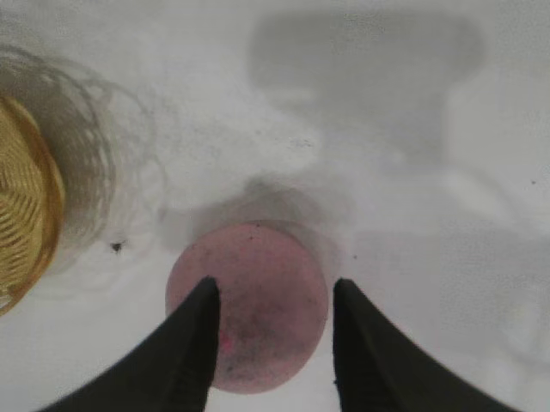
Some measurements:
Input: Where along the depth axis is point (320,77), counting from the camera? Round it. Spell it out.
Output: seventeen centimetres
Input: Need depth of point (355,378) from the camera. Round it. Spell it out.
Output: ten centimetres
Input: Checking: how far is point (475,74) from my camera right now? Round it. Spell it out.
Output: sixteen centimetres
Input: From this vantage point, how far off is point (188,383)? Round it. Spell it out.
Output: nine centimetres
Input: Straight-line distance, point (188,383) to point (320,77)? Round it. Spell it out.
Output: twelve centimetres
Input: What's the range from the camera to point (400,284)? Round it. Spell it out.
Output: eighteen centimetres
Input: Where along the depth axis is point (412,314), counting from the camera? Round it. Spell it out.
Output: eighteen centimetres
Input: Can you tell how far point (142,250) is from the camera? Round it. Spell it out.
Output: twenty centimetres
